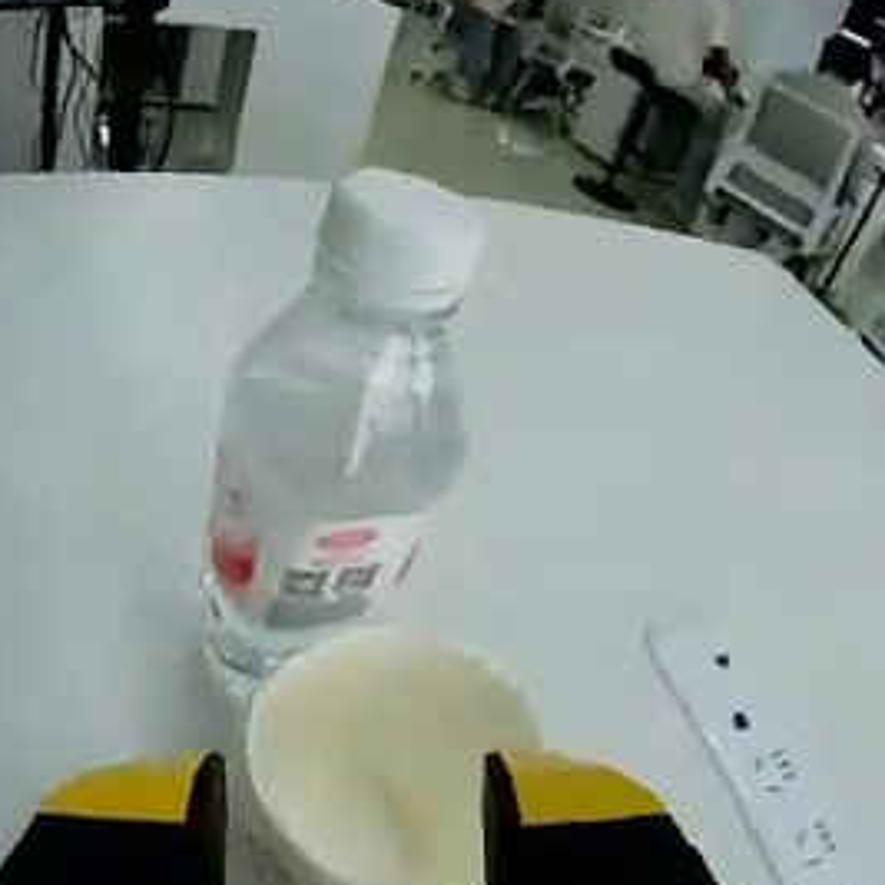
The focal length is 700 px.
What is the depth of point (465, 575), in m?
0.317
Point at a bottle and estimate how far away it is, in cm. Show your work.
Pixel: (339, 422)
Opposite edges: (225, 422), (461, 453)
Span in the image = sqrt((461 - 225)^2 + (453 - 422)^2) = 238 px
True span ≈ 6.2 cm
Distance from the camera = focal length * true span / span in the image = 700 * 6.2 / 238 = 18.2 cm
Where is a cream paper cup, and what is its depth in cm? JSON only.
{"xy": [379, 727], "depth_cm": 17.2}
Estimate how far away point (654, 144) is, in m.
3.373
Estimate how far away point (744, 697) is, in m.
0.296
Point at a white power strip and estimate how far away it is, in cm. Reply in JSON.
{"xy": [760, 744], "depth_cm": 27.6}
